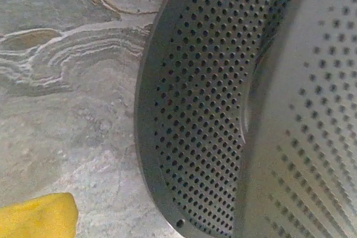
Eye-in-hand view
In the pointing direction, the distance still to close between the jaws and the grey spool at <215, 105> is 5.5 cm.
